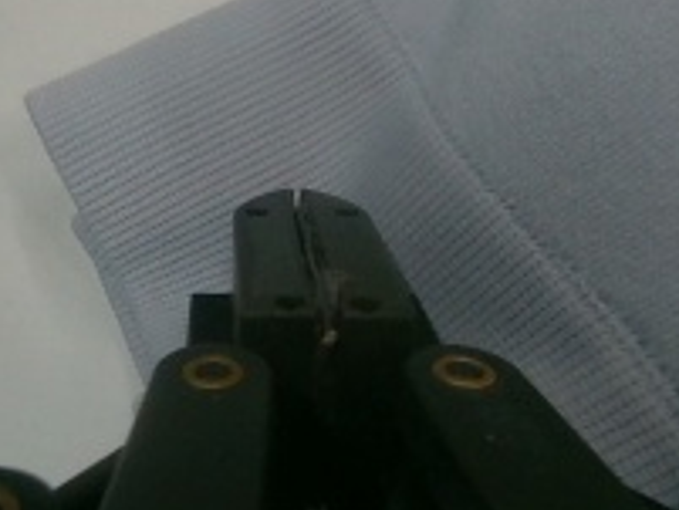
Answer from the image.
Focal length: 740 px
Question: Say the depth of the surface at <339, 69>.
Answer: 103 mm.

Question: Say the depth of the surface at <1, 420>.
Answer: 113 mm.

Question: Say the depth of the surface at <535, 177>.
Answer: 98 mm.

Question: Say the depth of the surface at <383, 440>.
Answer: 76 mm.

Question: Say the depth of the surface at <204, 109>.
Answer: 99 mm.

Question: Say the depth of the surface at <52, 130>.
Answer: 97 mm.

